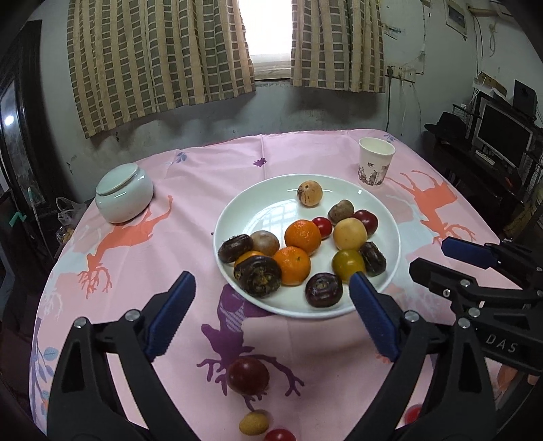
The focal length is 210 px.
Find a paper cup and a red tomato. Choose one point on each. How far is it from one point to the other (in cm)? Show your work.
Paper cup: pixel (372, 159), depth ≈ 32.8 cm
Red tomato: pixel (325, 225), depth ≈ 27.8 cm
Difference in the image plane ≈ 15.3 cm
Depth difference = 32.8 - 27.8 = 5.0 cm
Total distance = √(difference in the image plane² + depth difference²) = √(15.3² + 5.0²) = 16.1 cm
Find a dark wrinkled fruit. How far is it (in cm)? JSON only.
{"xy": [325, 287], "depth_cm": 21.0}
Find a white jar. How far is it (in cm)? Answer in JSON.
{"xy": [125, 190], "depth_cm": 32.6}
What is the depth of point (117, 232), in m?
0.33
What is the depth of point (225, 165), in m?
0.46
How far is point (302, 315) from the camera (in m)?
0.18
